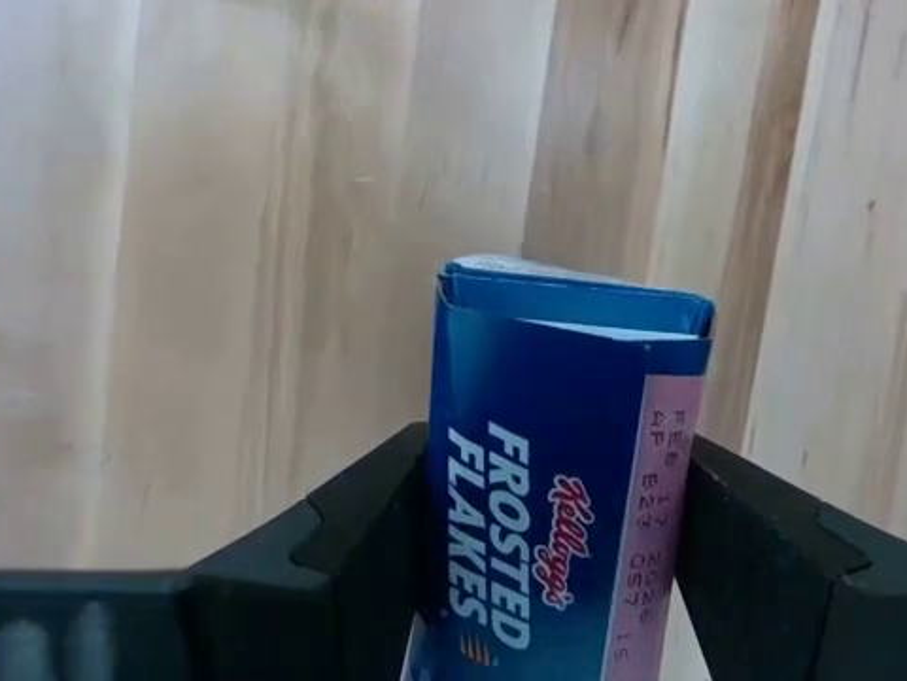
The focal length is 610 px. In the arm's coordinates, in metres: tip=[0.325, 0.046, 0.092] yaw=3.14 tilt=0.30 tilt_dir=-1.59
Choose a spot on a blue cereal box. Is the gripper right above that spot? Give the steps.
Blue cereal box: at (569, 349)
Where the gripper would land: (551, 452)
Offset right in the picture ≈ 0.000 m
Offset up in the picture ≈ 0.020 m
Picture right, in the arm's axes = (cos(yaw), sin(yaw)) = (cos(3.14), sin(3.14)) = (-1.000, 0.002)
Picture up, in the arm's axes = (-sin(yaw), cos(yaw)) = (-0.002, -1.000)
Move = offset right × picture right + offset up × picture up = 0.000 × (-1.000, 0.002) + 0.020 × (-0.002, -1.000) = (0.000, -0.020) m
Target = tip + move = (0.325, 0.046) + (0.000, -0.020) = (0.325, 0.026) m
Length of the move = √(0.000² + (-0.020)²) = 0.02000 m
Lined up (within 0.02 m)? 0.02000 ≥ 0.02, so no
